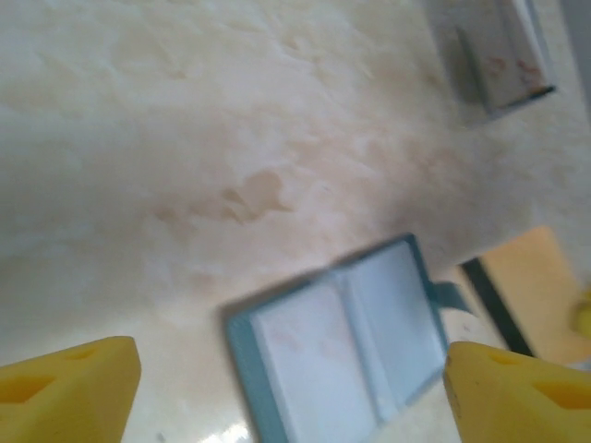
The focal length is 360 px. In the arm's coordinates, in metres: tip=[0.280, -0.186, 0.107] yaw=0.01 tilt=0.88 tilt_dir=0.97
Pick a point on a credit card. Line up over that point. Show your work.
Credit card: at (528, 281)
Where the gripper would land: (177, 334)
Offset right in the image ≈ 0.163 m
Offset up in the image ≈ 0.026 m
Image right, in the arm's axes = (cos(yaw), sin(yaw)) = (cos(0.01), sin(0.01)) = (1.000, 0.010)
Image up, in the arm's axes = (-sin(yaw), cos(yaw)) = (-0.010, 1.000)
Move = offset right × image right + offset up × image up = 0.163 × (1.000, 0.010) + 0.026 × (-0.010, 1.000) = (0.163, 0.028) m
Target = tip + move = (0.280, -0.186) + (0.163, 0.028) = (0.443, -0.158) m
Distance to move = √(0.163² + 0.028²) = 0.165 m
Lined up before the move (within 0.02 m)? 0.165 ≥ 0.02, so no
